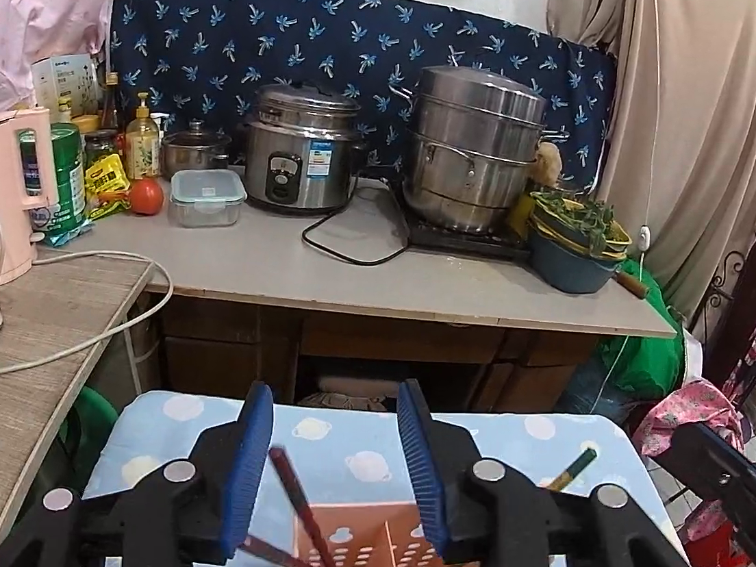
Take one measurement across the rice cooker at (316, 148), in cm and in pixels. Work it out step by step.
True size ≈ 26.2 cm
Endpoints: (246, 146), (365, 151)
Size in the image = sqrt((365 - 246)^2 + (151 - 146)^2) = 119 px
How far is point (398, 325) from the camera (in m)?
0.784
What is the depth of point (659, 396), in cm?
84.8
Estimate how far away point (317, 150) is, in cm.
82.7
